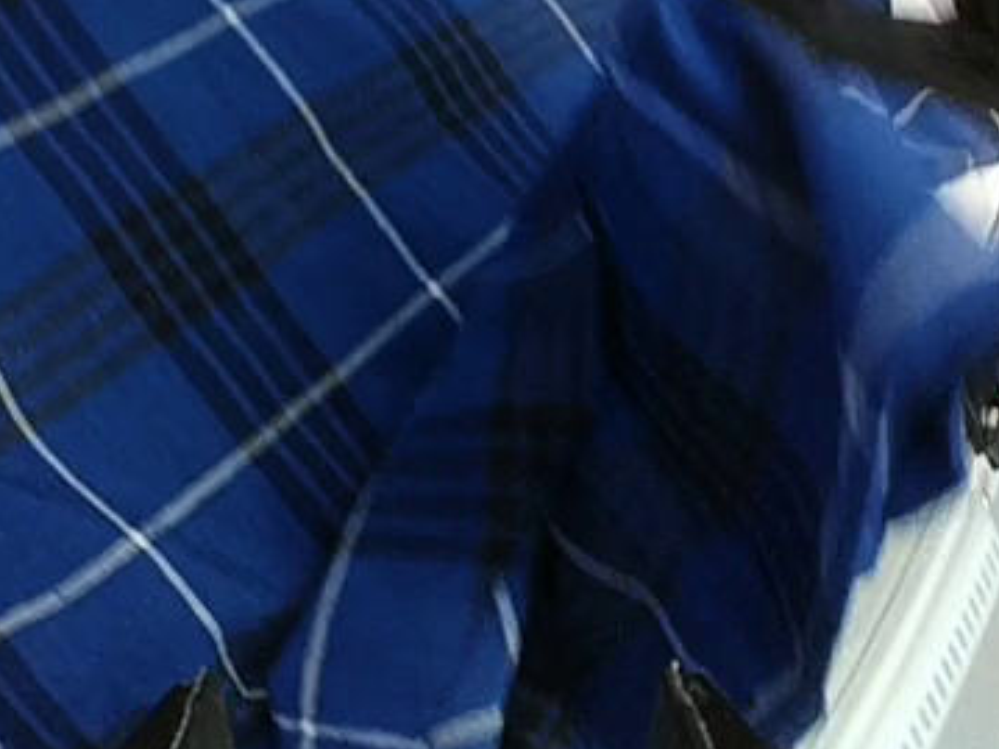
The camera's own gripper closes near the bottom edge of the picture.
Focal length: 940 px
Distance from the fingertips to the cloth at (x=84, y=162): 19.1 cm.
